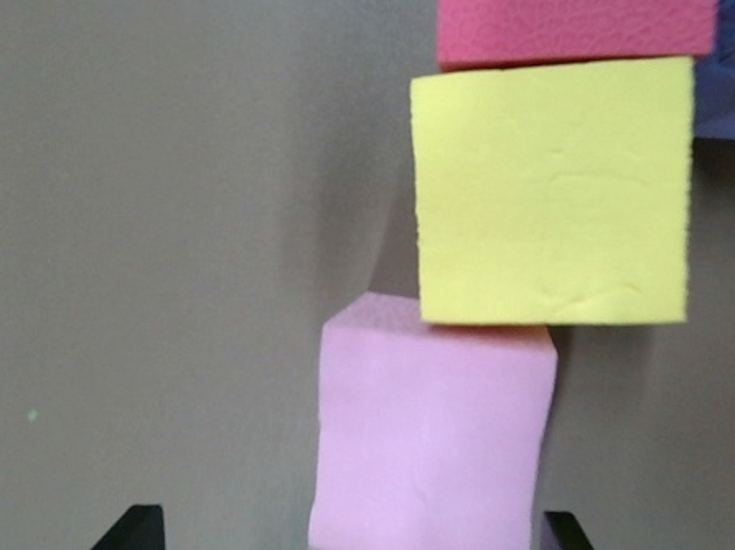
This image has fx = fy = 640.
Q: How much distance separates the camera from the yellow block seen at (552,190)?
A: 14.4 cm.
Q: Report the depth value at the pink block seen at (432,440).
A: 15.7 cm.
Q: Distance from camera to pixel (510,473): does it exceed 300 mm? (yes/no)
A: No.
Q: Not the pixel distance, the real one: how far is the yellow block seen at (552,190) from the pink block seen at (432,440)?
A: 6.7 cm.
